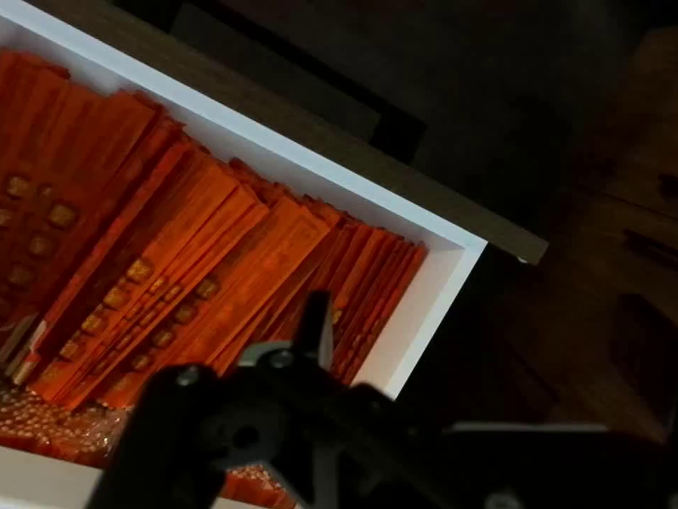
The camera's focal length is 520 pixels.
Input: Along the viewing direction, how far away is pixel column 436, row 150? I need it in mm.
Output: approx. 1187 millimeters
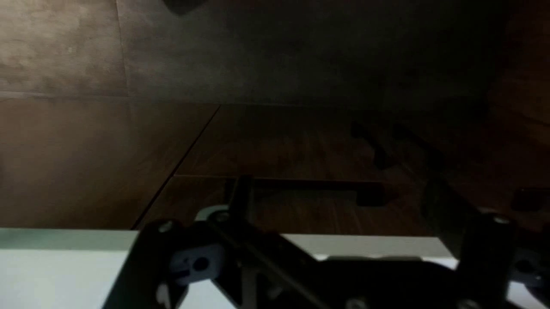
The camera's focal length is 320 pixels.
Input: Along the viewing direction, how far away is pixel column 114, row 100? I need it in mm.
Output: approx. 1079 millimeters
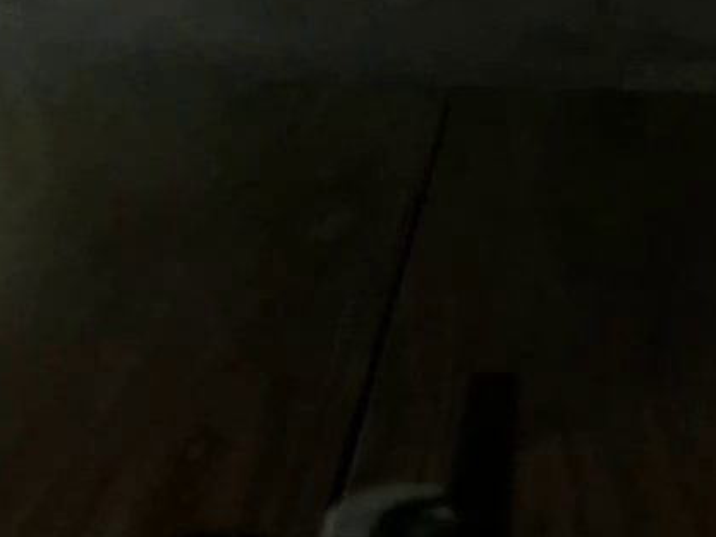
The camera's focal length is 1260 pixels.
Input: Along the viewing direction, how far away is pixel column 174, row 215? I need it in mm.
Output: approx. 691 millimeters
